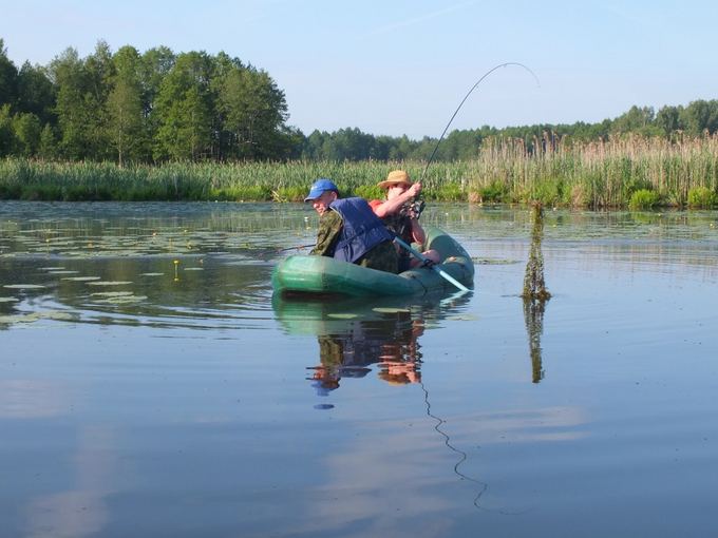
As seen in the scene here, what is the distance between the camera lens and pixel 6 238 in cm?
1742

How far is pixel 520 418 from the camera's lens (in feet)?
16.7

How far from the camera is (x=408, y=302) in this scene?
31.6ft

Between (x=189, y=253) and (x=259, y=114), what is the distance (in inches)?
2385

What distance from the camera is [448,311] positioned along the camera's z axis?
9094mm

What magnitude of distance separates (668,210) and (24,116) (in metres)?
49.6

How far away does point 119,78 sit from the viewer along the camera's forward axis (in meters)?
75.8

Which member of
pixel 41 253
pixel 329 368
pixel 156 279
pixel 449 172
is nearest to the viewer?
pixel 329 368

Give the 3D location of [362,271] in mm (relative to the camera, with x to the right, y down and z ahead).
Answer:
(31, 22, 9469)

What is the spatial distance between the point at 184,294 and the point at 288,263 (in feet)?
3.70

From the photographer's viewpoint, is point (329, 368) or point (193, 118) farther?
point (193, 118)

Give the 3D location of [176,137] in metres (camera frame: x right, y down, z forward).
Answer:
(-11.60, -8.37, 71.50)

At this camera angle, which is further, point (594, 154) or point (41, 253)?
point (594, 154)

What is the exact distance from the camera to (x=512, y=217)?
2373cm

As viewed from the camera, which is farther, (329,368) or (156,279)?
(156,279)

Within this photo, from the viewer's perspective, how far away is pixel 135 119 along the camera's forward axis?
72125 millimetres

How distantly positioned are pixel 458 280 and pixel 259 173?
29.8 metres

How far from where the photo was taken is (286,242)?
16969mm

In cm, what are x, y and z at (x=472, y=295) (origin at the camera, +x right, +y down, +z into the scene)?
(104, 25, 1025)

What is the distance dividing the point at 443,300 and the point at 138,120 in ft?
214

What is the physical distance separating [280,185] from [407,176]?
92.9 feet

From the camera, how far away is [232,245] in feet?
53.5

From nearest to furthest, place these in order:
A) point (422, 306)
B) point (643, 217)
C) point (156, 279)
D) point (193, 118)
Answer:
point (422, 306)
point (156, 279)
point (643, 217)
point (193, 118)
